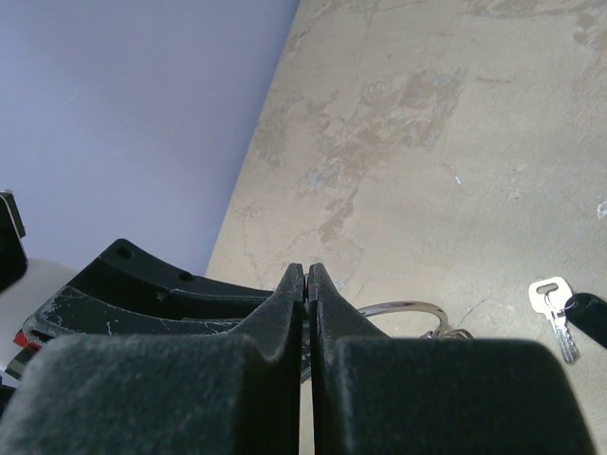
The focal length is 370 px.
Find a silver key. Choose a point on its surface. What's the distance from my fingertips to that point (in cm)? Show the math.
Where the fingertips would meet: pixel (306, 272), depth ~ 15.0 cm
Silver key: pixel (548, 294), depth ~ 24.4 cm
Ahead = object depth - fingertip depth = 24.4 - 15.0 = 9.4 cm
Right of the fingertips ~ 16.0 cm
Down from the fingertips ~ 2.5 cm
Distance = sqrt(ahead**2 + right**2 + down**2) = sqrt(9.4**2 + 16.0**2 + 2.5**2) = 18.7 cm
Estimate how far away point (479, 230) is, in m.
0.292
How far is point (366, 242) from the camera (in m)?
0.382
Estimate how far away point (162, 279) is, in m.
0.178
